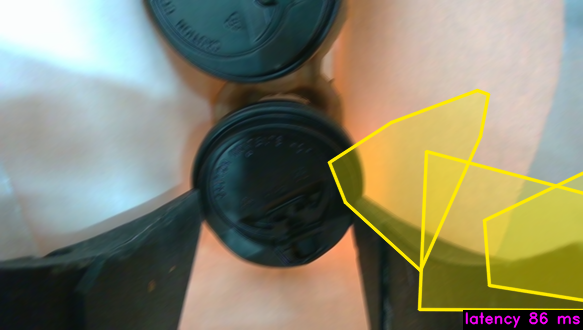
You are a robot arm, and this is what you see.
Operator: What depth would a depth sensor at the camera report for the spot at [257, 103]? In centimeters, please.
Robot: 13 cm.
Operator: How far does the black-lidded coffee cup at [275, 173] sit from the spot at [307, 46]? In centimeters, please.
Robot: 5 cm.
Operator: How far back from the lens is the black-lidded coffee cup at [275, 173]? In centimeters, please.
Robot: 13 cm.
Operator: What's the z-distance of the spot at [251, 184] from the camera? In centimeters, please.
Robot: 14 cm.
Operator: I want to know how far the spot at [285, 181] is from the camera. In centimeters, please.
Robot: 14 cm.
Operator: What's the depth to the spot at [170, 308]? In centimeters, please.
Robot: 11 cm.
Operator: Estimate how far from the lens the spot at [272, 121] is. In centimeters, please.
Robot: 13 cm.
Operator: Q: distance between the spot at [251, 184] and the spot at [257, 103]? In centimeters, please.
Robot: 4 cm.
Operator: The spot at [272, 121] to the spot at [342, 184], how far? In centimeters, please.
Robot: 4 cm.
